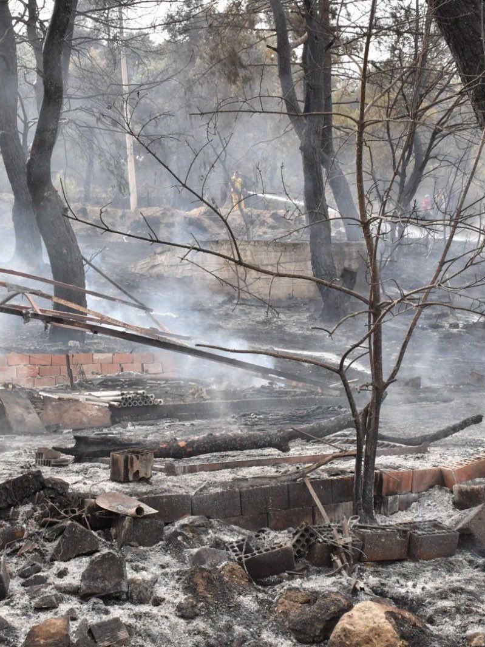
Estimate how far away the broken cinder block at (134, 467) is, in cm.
441.8
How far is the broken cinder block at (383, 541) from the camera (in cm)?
361.7
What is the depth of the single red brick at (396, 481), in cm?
434.4
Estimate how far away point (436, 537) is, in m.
3.691
